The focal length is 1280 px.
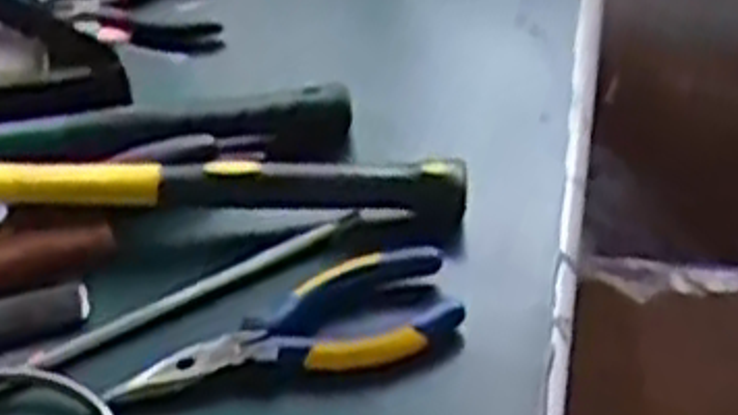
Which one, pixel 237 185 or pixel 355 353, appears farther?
pixel 237 185

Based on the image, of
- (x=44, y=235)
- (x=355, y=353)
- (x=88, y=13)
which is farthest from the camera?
(x=88, y=13)

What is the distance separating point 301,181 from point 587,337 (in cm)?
56.9

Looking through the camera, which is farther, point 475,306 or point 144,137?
point 144,137

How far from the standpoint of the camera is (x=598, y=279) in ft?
3.440

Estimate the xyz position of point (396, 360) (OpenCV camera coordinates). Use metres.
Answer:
(0.012, 0.063, 0.527)

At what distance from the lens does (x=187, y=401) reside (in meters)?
0.502

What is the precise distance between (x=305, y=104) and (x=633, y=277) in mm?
486

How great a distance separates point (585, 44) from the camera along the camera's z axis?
2.220ft

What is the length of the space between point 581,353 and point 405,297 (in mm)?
585

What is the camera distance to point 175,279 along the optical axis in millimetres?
600

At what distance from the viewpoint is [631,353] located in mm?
1098

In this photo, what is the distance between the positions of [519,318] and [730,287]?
1.705 feet

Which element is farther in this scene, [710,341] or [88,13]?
[710,341]

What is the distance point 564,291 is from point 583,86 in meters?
0.143

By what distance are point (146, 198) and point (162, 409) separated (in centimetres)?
12.2

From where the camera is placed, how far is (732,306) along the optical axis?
3.378 ft

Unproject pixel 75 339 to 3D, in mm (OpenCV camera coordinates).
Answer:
(-127, 57, 549)

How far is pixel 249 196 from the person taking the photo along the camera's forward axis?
1.965 feet

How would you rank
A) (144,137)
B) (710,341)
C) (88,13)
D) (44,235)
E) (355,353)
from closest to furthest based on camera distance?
(355,353)
(44,235)
(144,137)
(88,13)
(710,341)

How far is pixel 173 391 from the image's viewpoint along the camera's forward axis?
509mm

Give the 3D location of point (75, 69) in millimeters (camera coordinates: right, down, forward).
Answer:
(-161, -76, 701)

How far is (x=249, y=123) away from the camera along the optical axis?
0.634 m
